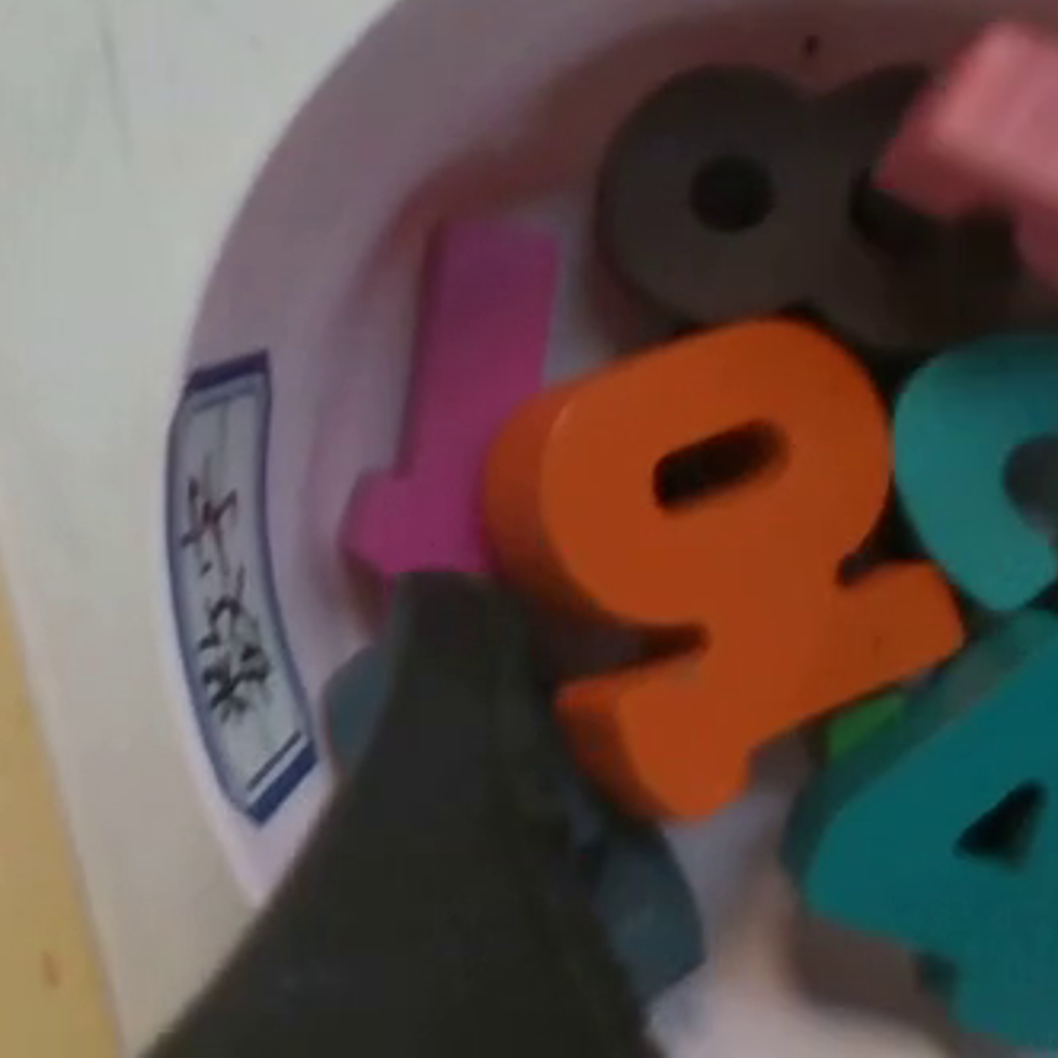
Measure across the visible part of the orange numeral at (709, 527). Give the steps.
Real span ≈ 3.4 cm
Opposite edges: (636, 359), (795, 726)
Span in pixels = √((795 - 636)² + (726 - 359)²) = 400 px
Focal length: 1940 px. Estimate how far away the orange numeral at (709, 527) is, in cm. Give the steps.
Depth = focal length · real span / span in pixels = 1940 · 3.4 / 400 = 16.5 cm
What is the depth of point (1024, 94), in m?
0.158
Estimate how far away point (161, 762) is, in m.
0.188
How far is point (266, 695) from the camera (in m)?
0.163
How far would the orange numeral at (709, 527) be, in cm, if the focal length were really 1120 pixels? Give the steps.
Depth = focal length · real span / span in pixels = 1120 · 3.4 / 400 = 9.5 cm
